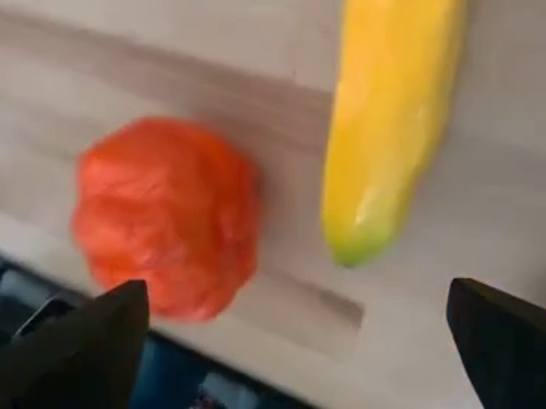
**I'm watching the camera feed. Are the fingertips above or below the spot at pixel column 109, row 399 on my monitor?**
In the shot, the fingertips are above the spot at pixel column 109, row 399.

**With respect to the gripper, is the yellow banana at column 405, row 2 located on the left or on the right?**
right

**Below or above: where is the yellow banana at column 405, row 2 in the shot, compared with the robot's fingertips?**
The yellow banana at column 405, row 2 appears above the robot's fingertips in the shot.

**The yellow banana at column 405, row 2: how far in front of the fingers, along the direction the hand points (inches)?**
Around 1.2 in to go.

